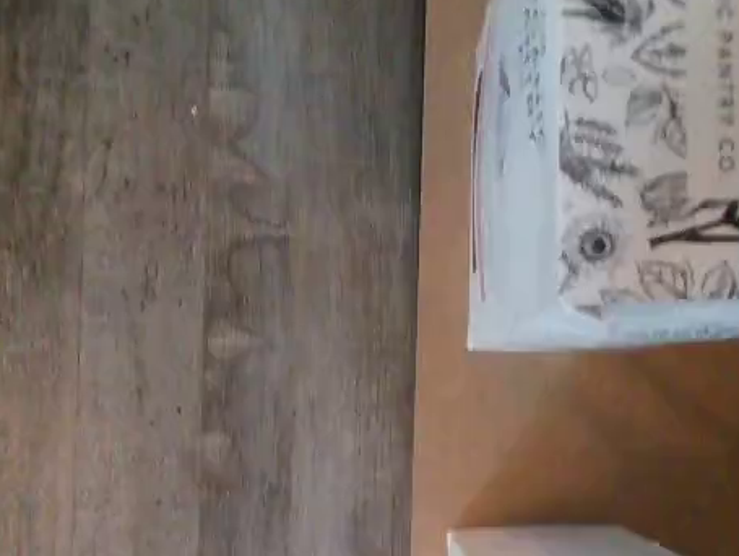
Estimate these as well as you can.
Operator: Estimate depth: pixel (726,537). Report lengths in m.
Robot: 0.37 m.
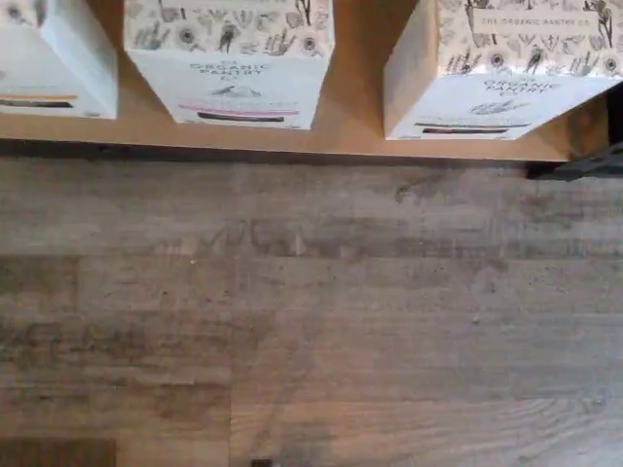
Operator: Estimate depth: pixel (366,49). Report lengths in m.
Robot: 0.54 m.
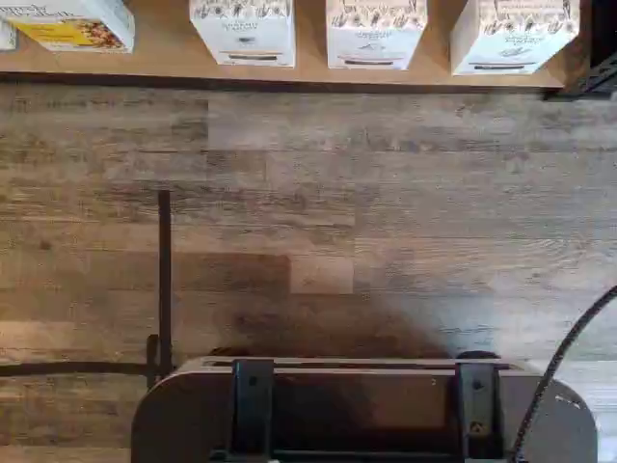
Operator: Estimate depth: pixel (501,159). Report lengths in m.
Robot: 0.96 m.
